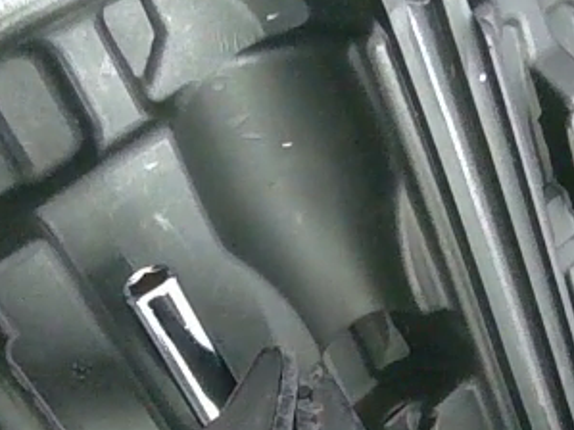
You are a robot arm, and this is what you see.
The surface at (152, 167) and the surface at (388, 356): how much farther off is the second one? Answer in millimetres. No need to be exact. Say it as you would aloud. Thirty-seven millimetres
Distance, the surface at (8, 308) to the surface at (388, 356)? Answer in millimetres. No need to be exact. Say it as you would aloud. Eighty-three millimetres
Measure the surface at (152, 167) to the surface at (279, 210), straight line. Answer in millimetres. No need to be exact. Say it as you would aloud. Twenty-six millimetres
Depth reading at the surface at (116, 409)? Answer in millimetres. No need to be exact. Say it as you would aloud. One hundred thirty-five millimetres
Please report the distance between the lens and the surface at (279, 210). Answer in millimetres. No need to be exact. Say it as you would aloud. One hundred fifty-two millimetres
